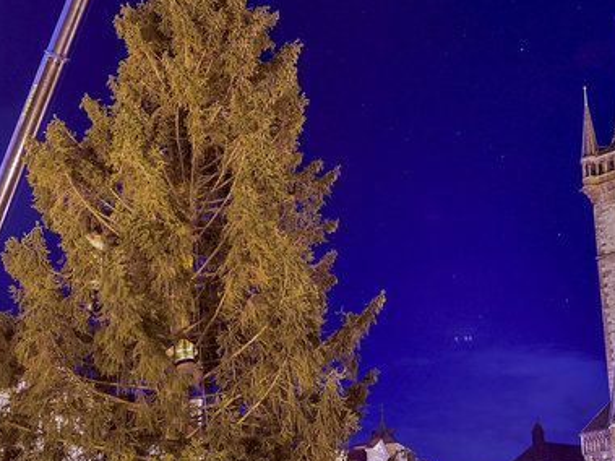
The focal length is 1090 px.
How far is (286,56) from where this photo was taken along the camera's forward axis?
20345 mm

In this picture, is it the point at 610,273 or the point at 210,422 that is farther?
the point at 610,273

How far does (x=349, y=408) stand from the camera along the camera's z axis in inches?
724

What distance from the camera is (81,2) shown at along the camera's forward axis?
93.0 feet

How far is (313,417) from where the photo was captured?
1732 centimetres

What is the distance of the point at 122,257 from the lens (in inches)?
681

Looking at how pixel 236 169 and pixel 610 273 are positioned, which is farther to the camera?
pixel 610 273

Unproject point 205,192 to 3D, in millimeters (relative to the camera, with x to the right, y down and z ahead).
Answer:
(-1734, -661, 19565)

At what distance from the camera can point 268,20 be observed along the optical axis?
20510mm

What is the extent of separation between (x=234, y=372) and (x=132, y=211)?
3.04 m

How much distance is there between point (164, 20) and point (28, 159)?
3.46m

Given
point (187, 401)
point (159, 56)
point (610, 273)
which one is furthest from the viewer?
point (610, 273)

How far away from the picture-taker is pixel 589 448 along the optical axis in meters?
62.5

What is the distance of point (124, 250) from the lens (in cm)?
1736

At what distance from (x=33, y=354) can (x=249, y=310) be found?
3.36 m

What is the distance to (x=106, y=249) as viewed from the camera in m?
18.5

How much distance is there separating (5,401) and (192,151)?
17.0ft

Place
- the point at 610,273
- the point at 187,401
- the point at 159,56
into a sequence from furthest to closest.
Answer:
the point at 610,273 > the point at 159,56 > the point at 187,401

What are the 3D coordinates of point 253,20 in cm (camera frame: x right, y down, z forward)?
(-93, -385, 2043)

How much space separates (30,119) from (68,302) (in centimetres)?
1062

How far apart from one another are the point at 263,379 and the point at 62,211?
15.4ft

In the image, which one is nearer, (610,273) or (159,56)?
(159,56)

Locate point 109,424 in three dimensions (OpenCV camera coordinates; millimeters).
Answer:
(-2956, 2962, 17244)
